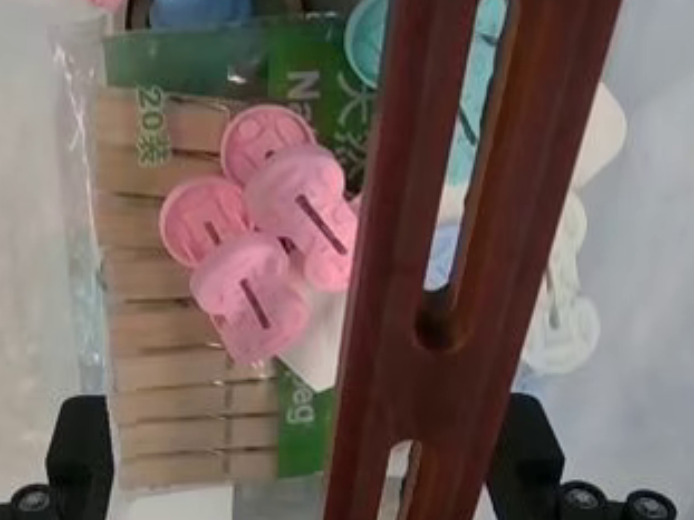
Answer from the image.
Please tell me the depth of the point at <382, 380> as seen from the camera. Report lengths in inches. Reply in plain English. The point at <382, 380> has a depth from the camera of 4.2 inches.
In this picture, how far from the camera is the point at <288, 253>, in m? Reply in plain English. The z-distance from the camera to the point at <288, 253> is 0.237 metres.
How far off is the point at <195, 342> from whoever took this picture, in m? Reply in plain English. The distance from the camera to the point at <195, 342> is 0.260 metres.
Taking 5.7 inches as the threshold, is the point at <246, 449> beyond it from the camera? Yes
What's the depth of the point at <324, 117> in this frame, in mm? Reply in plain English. In this image, the depth of the point at <324, 117> is roughly 241 millimetres.
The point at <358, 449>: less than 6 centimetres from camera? No
